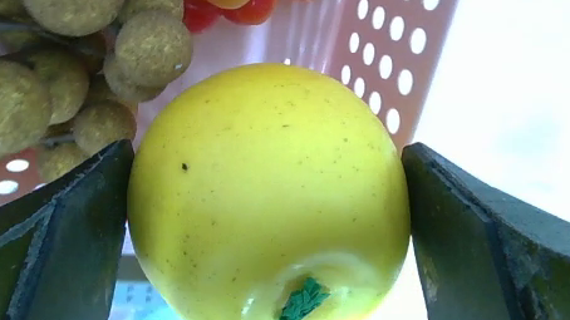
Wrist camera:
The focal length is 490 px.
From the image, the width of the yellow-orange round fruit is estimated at 6.7 centimetres.
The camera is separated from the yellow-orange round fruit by 10.4 centimetres.
